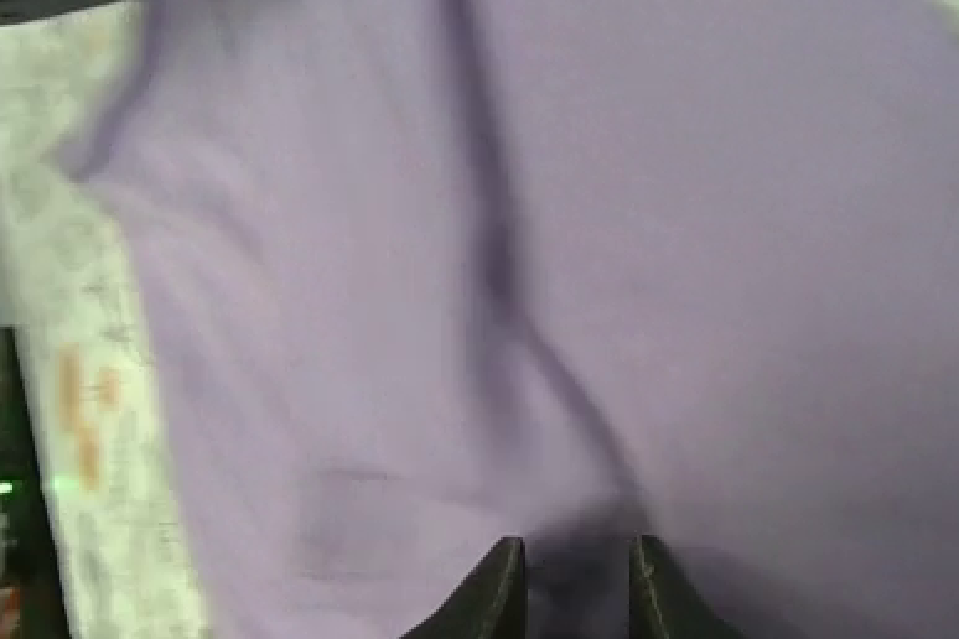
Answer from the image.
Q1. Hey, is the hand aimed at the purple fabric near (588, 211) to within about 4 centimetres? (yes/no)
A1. Yes.

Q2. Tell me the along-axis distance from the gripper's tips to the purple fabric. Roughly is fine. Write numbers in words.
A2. Five centimetres.

